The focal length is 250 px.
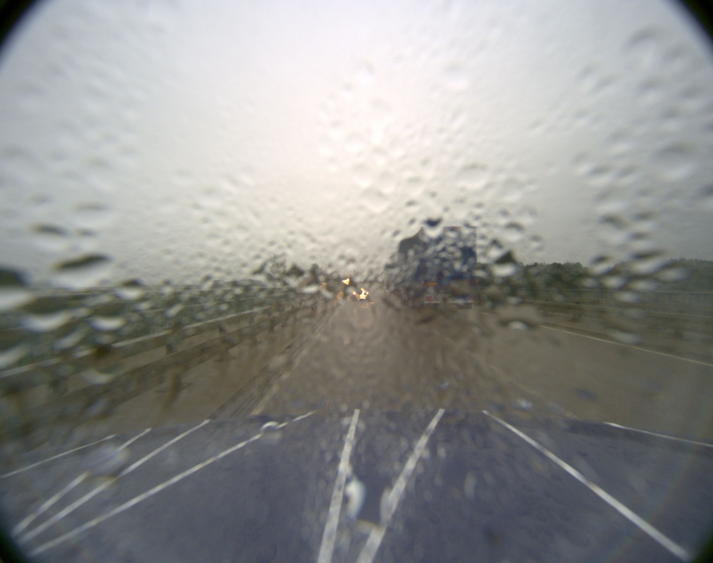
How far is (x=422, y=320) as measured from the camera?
34.4 ft

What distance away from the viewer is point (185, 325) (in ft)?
24.5

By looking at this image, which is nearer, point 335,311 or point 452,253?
point 452,253

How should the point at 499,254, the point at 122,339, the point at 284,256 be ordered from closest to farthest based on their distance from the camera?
the point at 122,339
the point at 499,254
the point at 284,256

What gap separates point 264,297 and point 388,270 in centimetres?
1329

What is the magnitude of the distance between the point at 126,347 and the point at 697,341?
522 inches

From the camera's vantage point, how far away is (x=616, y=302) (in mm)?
7813

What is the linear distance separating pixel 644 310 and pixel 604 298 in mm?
2114

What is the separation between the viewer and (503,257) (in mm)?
9802

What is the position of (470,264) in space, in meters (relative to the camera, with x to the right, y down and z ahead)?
(4.60, -0.82, 10.21)

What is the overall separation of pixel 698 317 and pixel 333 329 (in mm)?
9044

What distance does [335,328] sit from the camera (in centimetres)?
945

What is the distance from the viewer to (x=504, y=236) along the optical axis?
382 inches

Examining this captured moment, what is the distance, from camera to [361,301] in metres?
23.2

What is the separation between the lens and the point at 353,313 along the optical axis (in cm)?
1379

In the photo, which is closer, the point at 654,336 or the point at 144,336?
the point at 144,336

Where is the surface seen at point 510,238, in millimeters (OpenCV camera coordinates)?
(5946, -1779, 9740)

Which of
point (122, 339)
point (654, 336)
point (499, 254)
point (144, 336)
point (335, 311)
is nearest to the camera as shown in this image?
point (122, 339)

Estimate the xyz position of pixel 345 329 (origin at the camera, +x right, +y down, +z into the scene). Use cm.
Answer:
(-47, 164, 919)

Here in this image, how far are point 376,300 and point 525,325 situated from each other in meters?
16.8

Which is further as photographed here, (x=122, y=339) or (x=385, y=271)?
(x=385, y=271)

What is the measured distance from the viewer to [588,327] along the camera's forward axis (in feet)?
26.1

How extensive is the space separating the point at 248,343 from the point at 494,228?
9792mm
